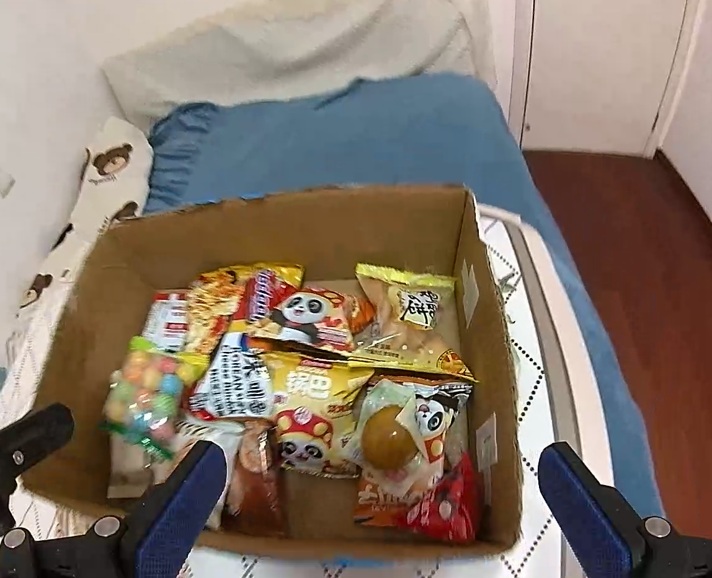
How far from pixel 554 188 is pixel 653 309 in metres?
0.667

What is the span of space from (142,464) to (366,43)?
140.9 cm

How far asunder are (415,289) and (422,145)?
82.0 cm

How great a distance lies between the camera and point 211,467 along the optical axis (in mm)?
97

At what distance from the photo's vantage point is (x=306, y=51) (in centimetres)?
120.9

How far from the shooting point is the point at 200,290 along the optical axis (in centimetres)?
33.0

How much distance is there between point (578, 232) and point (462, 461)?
1.395 meters

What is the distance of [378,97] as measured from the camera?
119.0cm

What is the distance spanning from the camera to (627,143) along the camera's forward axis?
150.5 centimetres

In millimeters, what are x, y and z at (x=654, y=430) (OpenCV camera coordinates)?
(910, 406, 839)

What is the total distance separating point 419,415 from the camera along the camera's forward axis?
240 millimetres

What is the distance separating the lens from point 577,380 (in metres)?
0.254

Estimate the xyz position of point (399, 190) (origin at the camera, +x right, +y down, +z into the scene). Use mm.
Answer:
(31, -74, 278)

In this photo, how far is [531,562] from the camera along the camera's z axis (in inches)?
7.53

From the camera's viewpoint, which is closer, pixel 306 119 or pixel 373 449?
pixel 373 449

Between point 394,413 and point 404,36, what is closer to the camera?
point 394,413

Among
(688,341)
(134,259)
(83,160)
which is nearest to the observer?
(134,259)

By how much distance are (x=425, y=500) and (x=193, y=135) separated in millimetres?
1446

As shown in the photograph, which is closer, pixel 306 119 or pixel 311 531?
pixel 311 531

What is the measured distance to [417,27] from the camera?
1120 mm

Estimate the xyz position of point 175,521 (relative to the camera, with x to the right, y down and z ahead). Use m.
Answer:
(-0.045, 0.055, 0.072)

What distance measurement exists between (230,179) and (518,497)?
3.687 feet

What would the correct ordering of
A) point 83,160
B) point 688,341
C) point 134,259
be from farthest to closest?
point 83,160
point 688,341
point 134,259
